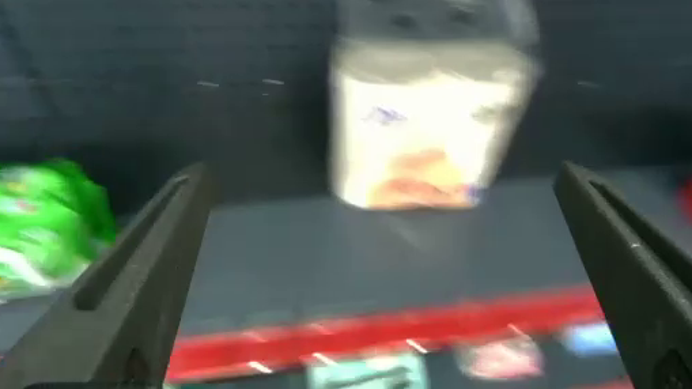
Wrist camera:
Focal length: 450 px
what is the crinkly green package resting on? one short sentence the green package is on the dark grey shelf.
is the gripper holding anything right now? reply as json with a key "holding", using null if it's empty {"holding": null}
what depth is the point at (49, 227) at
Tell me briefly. From the lens, the point at (49, 227) is about 0.349 meters away.
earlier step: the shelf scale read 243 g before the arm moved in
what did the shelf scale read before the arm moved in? 243 g
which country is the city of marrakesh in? morocco
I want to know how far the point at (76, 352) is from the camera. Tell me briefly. In this image, the depth of the point at (76, 352) is roughly 0.071 meters.
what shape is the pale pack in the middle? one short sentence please it's roughly a rectangle that gets a bit narrower toward the bottom.
